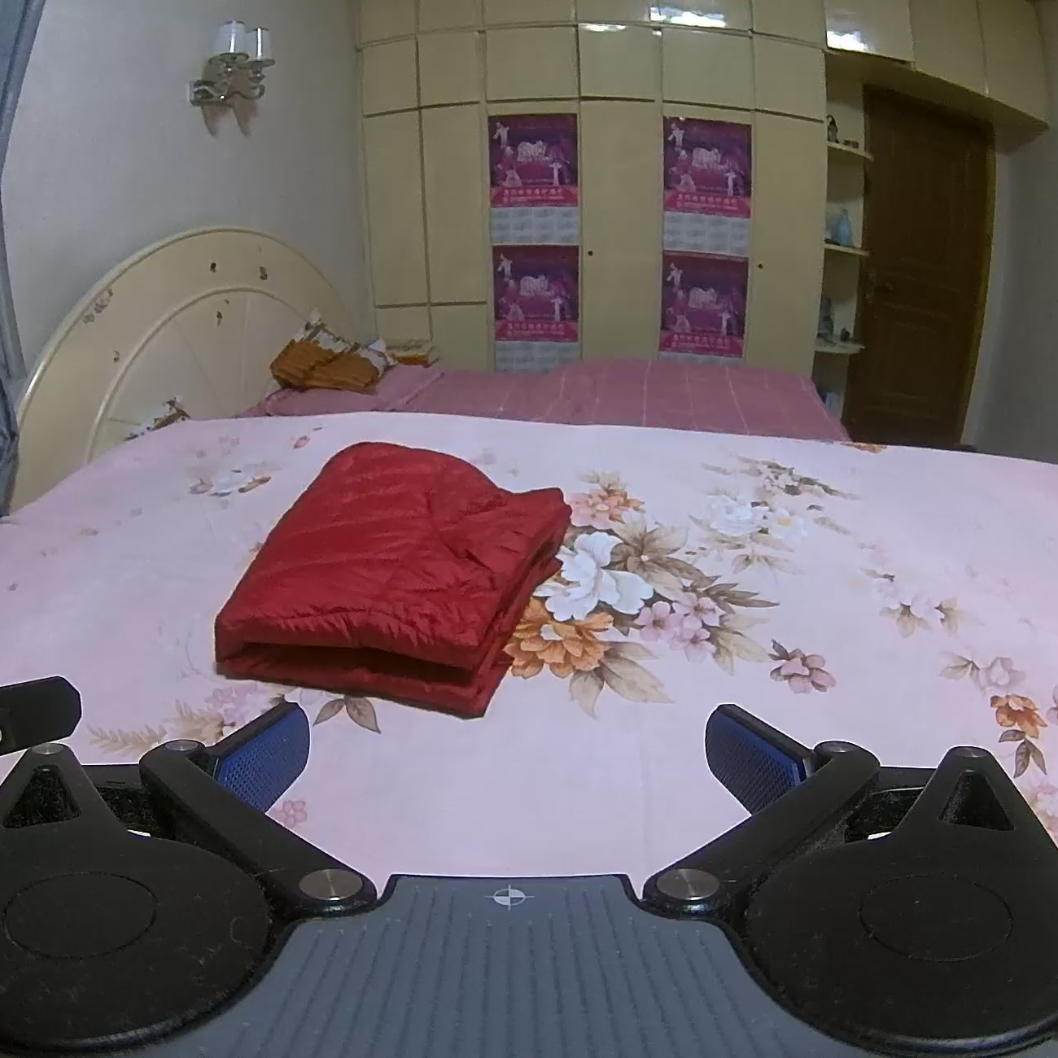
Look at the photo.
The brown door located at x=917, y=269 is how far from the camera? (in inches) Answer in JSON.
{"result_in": 97.8}
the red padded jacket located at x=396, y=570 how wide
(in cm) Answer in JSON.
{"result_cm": 22.7}
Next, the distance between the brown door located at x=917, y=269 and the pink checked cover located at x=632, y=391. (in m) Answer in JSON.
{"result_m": 2.262}
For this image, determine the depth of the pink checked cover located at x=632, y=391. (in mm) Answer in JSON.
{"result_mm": 1846}
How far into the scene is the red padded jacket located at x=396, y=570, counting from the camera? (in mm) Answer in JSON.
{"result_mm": 426}
